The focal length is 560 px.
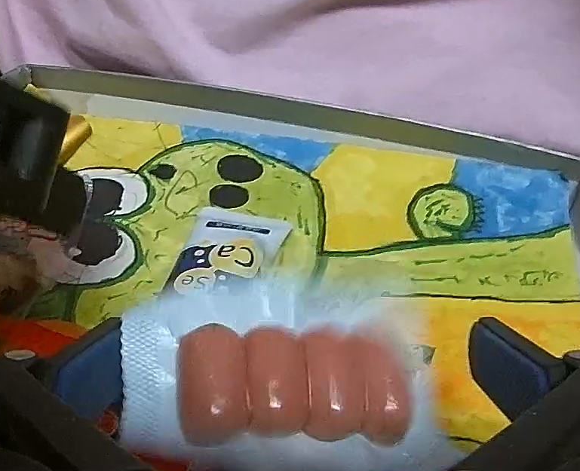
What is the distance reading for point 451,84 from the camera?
304 mm

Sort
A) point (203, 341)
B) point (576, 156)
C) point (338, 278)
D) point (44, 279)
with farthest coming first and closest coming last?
point (576, 156) > point (338, 278) > point (44, 279) > point (203, 341)

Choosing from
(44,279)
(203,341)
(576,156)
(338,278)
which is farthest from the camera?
(576,156)

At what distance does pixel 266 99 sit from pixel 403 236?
0.108 meters

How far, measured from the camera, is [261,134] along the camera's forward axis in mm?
310

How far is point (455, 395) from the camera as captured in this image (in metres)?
0.192

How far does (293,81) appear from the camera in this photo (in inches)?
12.35

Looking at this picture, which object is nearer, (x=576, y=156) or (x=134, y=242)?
(x=134, y=242)

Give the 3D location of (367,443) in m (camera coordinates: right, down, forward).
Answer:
(0.017, 0.047, 0.121)

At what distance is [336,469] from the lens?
11.8 cm

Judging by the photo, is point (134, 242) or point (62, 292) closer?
point (62, 292)

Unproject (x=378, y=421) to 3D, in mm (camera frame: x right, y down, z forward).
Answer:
(19, 42, 120)

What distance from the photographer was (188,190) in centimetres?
28.0

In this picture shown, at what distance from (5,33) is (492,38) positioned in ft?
0.995

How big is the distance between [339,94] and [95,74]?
0.145 m

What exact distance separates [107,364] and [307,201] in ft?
0.577

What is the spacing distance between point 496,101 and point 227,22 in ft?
0.530

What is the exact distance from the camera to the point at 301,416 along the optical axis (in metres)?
0.121

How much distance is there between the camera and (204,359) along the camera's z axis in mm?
121

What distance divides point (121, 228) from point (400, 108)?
0.539 ft

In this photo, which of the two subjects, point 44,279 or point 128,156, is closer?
point 44,279

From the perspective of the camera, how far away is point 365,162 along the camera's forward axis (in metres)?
0.295

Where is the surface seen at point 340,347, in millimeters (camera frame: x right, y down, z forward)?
(11, 25, 124)
